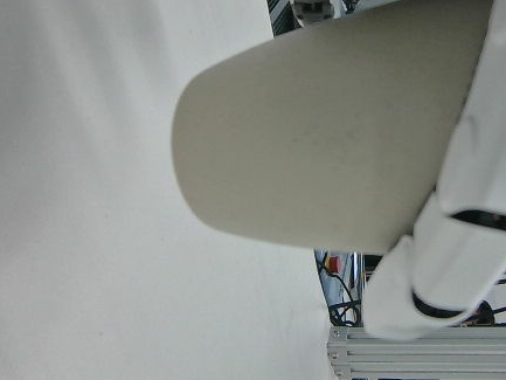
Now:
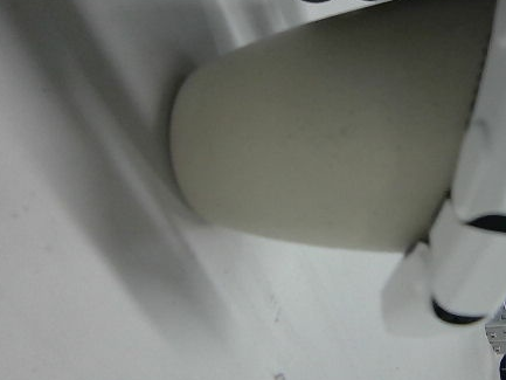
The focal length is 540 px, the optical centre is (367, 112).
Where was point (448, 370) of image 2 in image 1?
[236, 371]
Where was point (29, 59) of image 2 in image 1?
out of view
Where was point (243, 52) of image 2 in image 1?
moved
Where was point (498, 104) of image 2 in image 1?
moved
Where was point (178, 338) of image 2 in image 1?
out of view
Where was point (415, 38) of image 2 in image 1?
moved
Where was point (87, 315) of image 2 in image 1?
out of view
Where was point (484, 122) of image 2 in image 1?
moved
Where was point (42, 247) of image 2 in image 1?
out of view
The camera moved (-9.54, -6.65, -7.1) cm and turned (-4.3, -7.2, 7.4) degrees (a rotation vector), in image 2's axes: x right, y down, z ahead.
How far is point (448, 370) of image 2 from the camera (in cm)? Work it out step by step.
Match in image 1: (236, 371)
Lens distortion: small
With the camera's turn undone = (236, 371) rotated by (4.3, 7.2, -7.4) degrees = (339, 328)
Parallax in x = 339 - 448 = -109 px
Pixels from centre = 339 - 367 = -28 px
Depth = (focal length * move right - pixels from centre * move ahead) / parallax = (540 * (-9.54) - (-28) * (-7.1)) / (-109) = (-5151.6 - 198.8) / (-109) = -5350.4 / (-109) = 49.1 cm
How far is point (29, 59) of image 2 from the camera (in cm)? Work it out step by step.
Match in image 1: out of view, so can't triangulate
Estimated depth: about 12.1 cm
